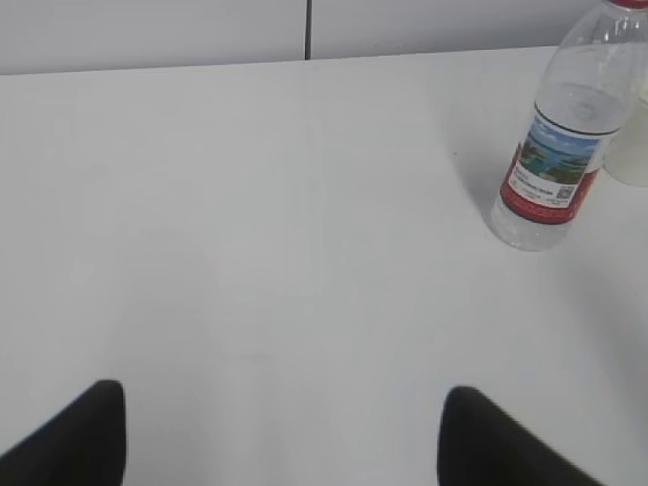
| three-part fingertip move to the bottle near [587, 93] | Right by 199 mm, then up by 39 mm, then forward by 291 mm |
